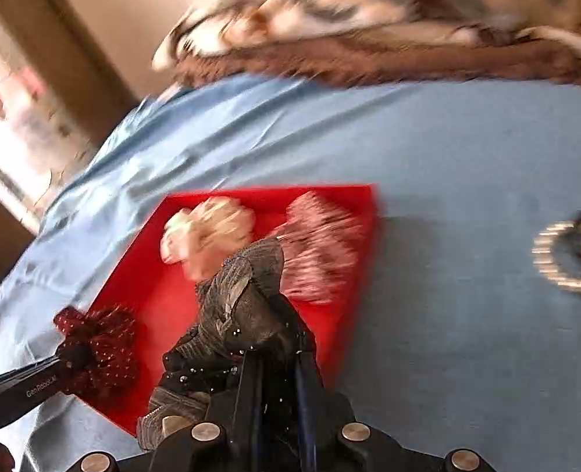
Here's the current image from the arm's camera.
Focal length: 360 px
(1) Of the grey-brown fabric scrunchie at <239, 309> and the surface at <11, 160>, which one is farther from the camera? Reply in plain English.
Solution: Between the surface at <11, 160> and the grey-brown fabric scrunchie at <239, 309>, the greater distance from the camera belongs to the surface at <11, 160>.
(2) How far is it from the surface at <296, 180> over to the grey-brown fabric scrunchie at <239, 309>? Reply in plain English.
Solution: The segment joining the surface at <296, 180> and the grey-brown fabric scrunchie at <239, 309> has a length of 0.273 m.
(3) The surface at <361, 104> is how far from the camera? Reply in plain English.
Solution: From the viewpoint of this photo, the surface at <361, 104> is 0.437 m away.
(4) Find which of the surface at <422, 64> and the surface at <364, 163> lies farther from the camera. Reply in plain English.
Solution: Comparing how far the surface at <422, 64> and the surface at <364, 163> are from the camera, the farther is the surface at <422, 64>.
